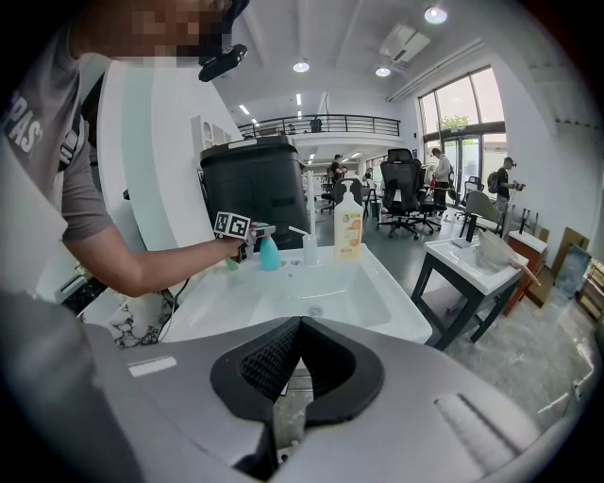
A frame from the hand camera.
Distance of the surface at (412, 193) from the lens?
155.7 cm
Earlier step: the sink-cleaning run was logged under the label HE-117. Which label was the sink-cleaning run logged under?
The sink-cleaning run was logged under HE-117.
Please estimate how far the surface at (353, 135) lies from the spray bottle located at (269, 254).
688.8 cm
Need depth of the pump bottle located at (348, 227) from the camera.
50.3 cm
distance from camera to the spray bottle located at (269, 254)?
54.5 cm
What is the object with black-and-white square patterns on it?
It is a marker block with printed square codes, near the person's hand.
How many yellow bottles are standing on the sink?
One
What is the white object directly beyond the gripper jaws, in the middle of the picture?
It is a white sink basin.
